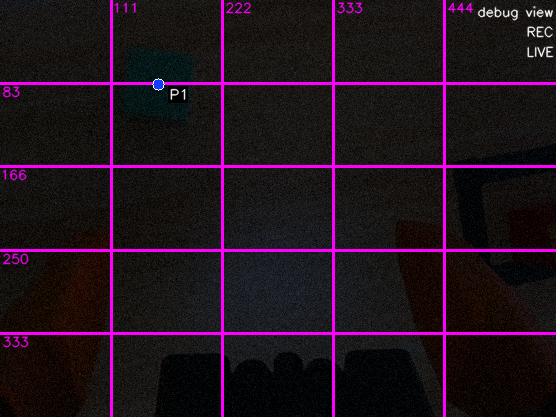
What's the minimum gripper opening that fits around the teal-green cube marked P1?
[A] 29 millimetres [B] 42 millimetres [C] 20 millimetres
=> B
